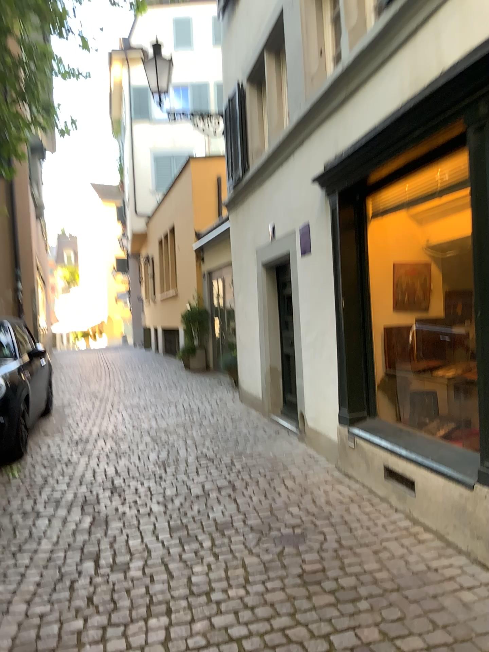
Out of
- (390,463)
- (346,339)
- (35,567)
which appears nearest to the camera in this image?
(35,567)

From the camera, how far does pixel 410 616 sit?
7.19ft

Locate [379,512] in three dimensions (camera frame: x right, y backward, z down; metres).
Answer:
(0.82, -3.28, 1.17)

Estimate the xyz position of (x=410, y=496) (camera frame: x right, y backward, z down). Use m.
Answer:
(1.01, -3.29, 1.08)

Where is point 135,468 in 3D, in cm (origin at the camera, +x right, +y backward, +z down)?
(-91, -457, 126)

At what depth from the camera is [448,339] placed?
432 cm

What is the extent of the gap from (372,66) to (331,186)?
90cm

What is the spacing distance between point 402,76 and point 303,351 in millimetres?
2497

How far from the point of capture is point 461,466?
2809 mm

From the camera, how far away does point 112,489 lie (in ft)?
13.4

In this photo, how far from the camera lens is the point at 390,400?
14.1ft

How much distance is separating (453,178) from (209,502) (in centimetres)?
259

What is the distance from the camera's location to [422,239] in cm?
416

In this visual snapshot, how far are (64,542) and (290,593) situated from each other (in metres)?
1.47

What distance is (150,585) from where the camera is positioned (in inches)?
103

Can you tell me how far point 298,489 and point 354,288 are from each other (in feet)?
5.13

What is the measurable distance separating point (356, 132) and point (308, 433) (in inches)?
103

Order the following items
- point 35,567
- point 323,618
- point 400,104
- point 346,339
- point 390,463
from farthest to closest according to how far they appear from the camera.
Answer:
point 346,339
point 390,463
point 400,104
point 35,567
point 323,618

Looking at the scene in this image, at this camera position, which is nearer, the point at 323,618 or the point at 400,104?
the point at 323,618

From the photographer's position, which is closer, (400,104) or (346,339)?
(400,104)

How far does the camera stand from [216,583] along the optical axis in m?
2.57

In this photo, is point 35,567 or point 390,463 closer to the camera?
point 35,567

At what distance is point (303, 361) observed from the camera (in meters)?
4.95
